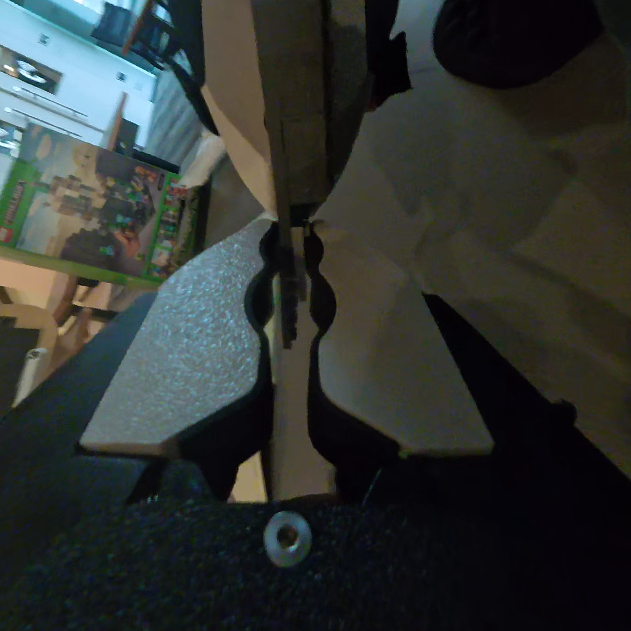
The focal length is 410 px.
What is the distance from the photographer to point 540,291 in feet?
0.706

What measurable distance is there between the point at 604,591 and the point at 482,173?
0.241 meters

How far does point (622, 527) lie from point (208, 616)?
0.053 meters

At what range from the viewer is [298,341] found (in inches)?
14.66

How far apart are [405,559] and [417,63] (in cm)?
35.7

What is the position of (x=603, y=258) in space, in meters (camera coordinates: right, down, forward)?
(0.132, -0.029, 0.195)

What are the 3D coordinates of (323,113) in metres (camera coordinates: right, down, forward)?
(0.002, -0.050, 0.094)

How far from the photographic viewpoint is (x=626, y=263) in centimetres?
18.8

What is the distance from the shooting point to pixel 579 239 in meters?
0.203

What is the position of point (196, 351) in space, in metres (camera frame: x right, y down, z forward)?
(-0.023, 0.006, 0.080)

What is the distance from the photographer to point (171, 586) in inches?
1.95

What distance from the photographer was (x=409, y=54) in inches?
12.63

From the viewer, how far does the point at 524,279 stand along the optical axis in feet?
0.729

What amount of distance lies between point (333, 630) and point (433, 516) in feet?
0.057

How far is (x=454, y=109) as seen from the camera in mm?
276

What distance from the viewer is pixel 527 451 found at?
69mm

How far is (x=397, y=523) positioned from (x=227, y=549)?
0.068ft
